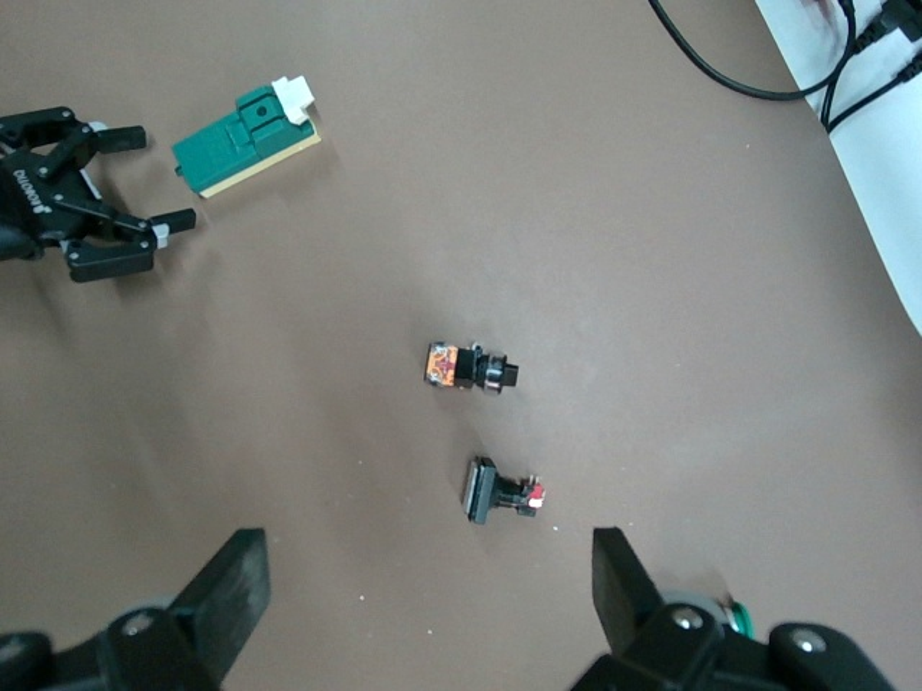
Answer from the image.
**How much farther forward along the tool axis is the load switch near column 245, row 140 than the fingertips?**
About 33.8cm

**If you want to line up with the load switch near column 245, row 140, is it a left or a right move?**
Left

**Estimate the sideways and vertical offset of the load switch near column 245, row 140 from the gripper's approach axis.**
Left by 17.4cm, up by 20.0cm

